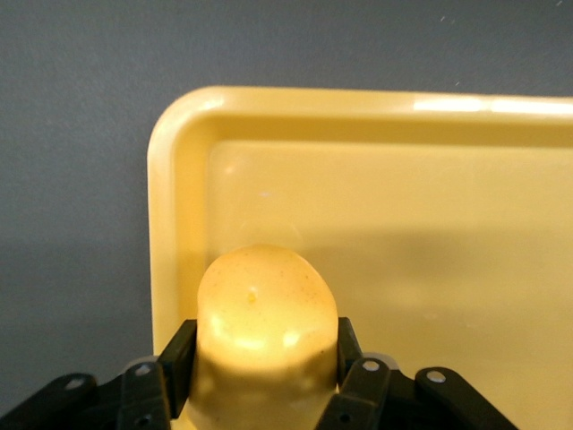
What is the Euclidean distance between the surface at (167, 162) and the potato @ (266, 331)?
Answer: roughly 10.3 centimeters
Compute the depth of the potato @ (266, 331) in camera coordinates.
Answer: Roughly 12.6 centimeters from the viewpoint.
Tell me the distance between the surface at (106, 224) and the surface at (47, 288).
Answer: Roughly 5.5 centimeters.
Depth of the surface at (47, 288) minus depth of the surface at (167, 162)?
Answer: Roughly 3.2 centimeters.
Tell me the distance from the camera to the surface at (506, 384).
Answer: Close to 23.5 centimeters.
What is the direct line distance between the surface at (346, 37) and the surface at (220, 124)?
Answer: About 9.3 centimeters, straight-line.
